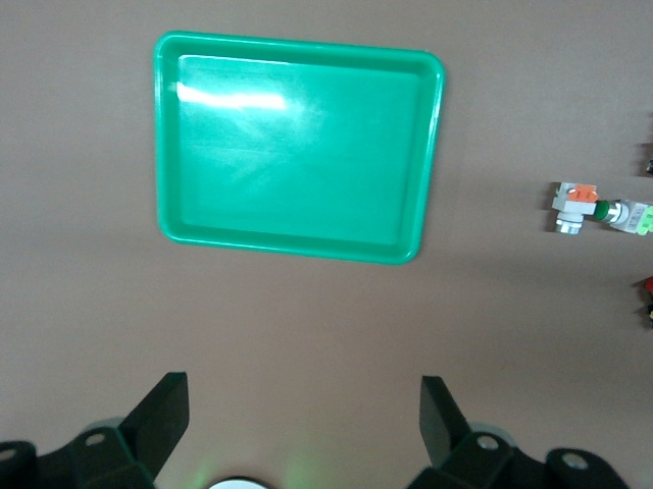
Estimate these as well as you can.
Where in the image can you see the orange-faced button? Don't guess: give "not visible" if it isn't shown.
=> <573, 202>
